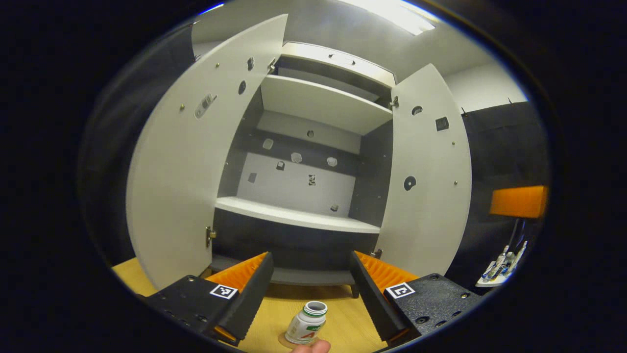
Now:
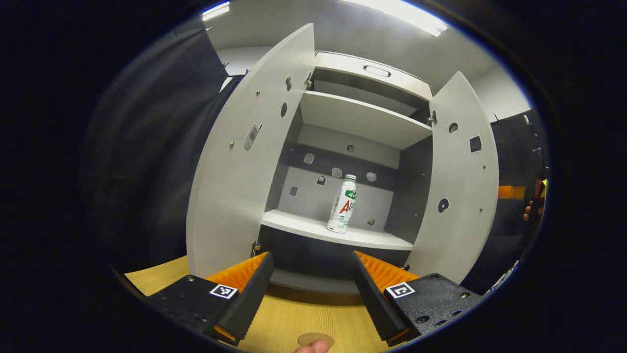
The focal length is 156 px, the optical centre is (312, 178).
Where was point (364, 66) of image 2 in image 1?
[330, 55]
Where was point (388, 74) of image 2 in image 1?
[352, 63]
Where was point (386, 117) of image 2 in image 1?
[347, 101]
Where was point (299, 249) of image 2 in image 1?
[261, 239]
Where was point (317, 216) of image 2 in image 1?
[277, 203]
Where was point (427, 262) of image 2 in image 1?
[400, 245]
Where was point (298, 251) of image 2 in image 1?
[261, 241]
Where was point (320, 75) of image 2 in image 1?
[285, 62]
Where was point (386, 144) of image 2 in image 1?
[347, 131]
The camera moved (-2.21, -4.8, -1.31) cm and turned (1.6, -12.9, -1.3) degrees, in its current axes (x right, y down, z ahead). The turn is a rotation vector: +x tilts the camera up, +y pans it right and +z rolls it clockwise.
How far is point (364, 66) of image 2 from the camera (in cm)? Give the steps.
Same point in image 1: (330, 55)
Lens distortion: too large to triangulate
Depth ≈ 40.9 cm
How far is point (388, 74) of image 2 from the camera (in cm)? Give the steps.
Same point in image 1: (352, 63)
Lens distortion: too large to triangulate
Depth ≈ 40.5 cm
